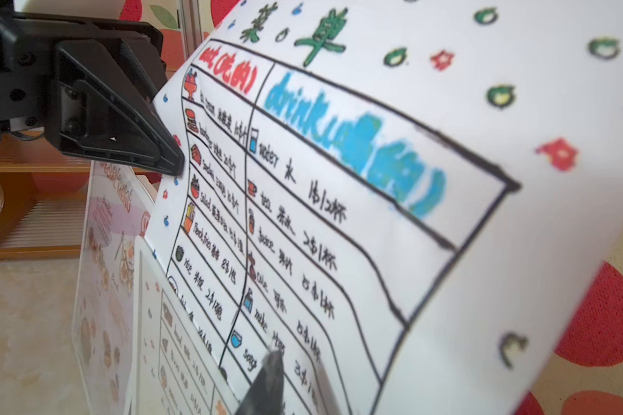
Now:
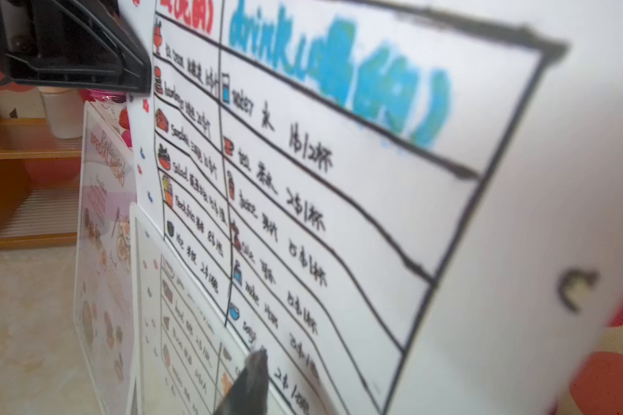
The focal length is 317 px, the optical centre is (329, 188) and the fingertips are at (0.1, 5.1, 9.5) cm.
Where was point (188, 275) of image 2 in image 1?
[193, 300]
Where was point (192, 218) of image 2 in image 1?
[207, 245]
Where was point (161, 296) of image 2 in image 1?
[161, 318]
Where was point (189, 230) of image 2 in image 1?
[201, 256]
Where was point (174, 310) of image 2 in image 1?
[173, 334]
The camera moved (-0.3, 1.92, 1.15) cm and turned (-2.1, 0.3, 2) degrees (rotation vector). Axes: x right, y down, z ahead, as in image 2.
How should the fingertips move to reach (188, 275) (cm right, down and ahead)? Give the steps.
Same point in image 1: (193, 300)
Lens distortion: small, but non-square pixels can throw off triangulation
Depth by eye ≈ 16.9 cm
Right of the camera ≈ -7.5 cm
Down from the camera ≈ 4.4 cm
From the fingertips = (right, down, depth) − fingertips = (-7.5, 4.4, 16.9) − (0.1, 5.1, 9.5) = (-7.6, -0.7, 7.4) cm
Would the fingertips close on that exact spot? no
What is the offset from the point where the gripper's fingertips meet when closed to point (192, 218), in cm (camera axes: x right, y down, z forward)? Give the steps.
Same point in image 1: (207, 245)
Lens distortion: small, but non-square pixels can throw off triangulation
Depth by eye ≈ 15.2 cm
Right of the camera = (x − centre x) × depth / focal length = (192 − 329) × 15.2 / 317 = -6.6 cm
Down from the camera = (y − centre y) × depth / focal length = (218 − 188) × 15.2 / 317 = 1.4 cm
From the fingertips = (right, down, depth) − fingertips = (-6.6, 1.4, 15.2) − (0.1, 5.1, 9.5) = (-6.7, -3.7, 5.7) cm
Would the fingertips close on that exact spot? no
